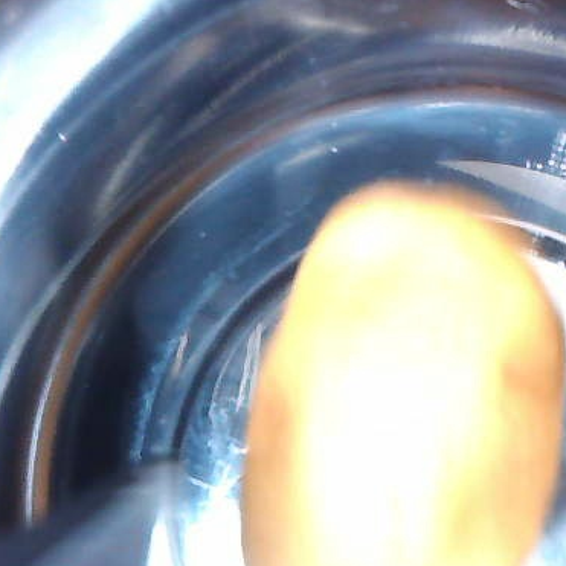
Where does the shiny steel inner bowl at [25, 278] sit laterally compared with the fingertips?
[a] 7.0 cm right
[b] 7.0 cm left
[b] 7.0 cm left

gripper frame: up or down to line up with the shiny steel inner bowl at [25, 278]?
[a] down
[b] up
[b] up

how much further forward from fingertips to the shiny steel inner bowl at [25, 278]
1.4 cm

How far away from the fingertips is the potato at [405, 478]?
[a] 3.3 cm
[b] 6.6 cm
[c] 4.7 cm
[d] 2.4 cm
[c] 4.7 cm

